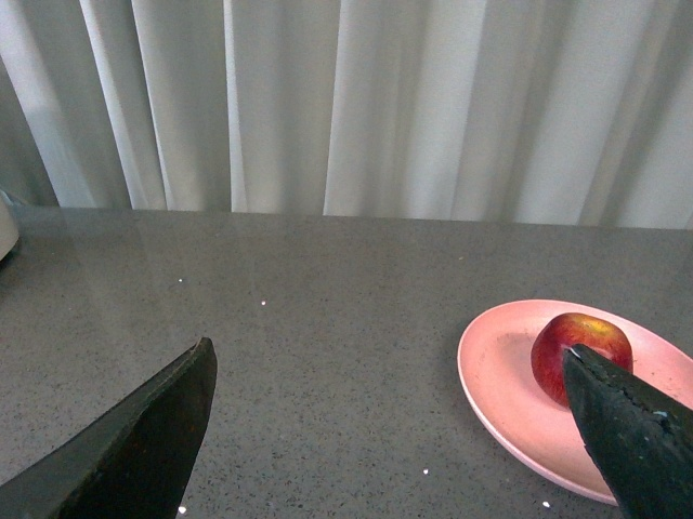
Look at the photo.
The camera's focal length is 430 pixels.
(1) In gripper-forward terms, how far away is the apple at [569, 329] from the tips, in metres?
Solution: 0.209 m
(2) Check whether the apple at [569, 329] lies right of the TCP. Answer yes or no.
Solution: yes
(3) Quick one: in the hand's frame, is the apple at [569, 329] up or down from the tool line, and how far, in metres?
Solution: down by 0.158 m
